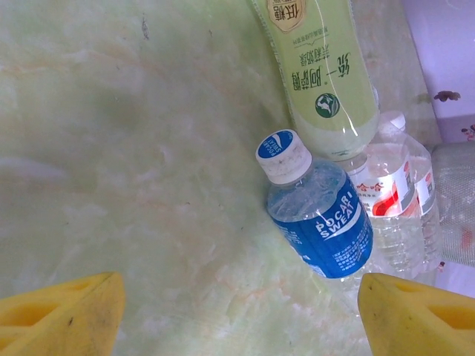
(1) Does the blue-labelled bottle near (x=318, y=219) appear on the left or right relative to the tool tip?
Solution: right
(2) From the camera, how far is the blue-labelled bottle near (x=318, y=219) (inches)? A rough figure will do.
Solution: ~7 inches
